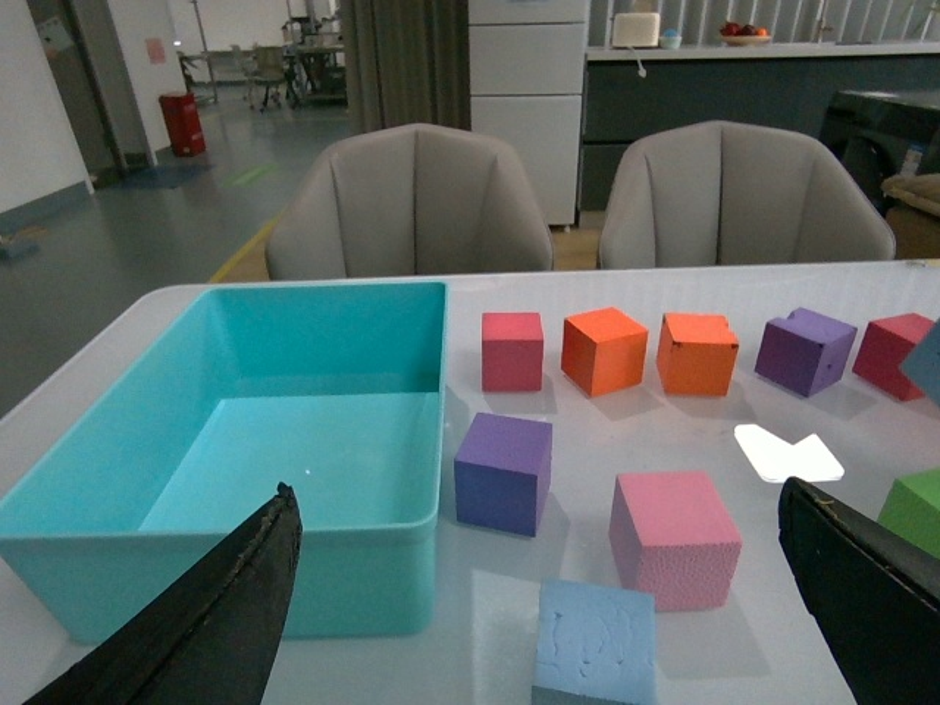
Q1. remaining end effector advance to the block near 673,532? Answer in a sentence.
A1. That'd be 16.8 centimeters.

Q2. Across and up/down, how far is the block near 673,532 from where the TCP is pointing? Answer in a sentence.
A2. Shift 11.0 centimeters right and 18.8 centimeters down.

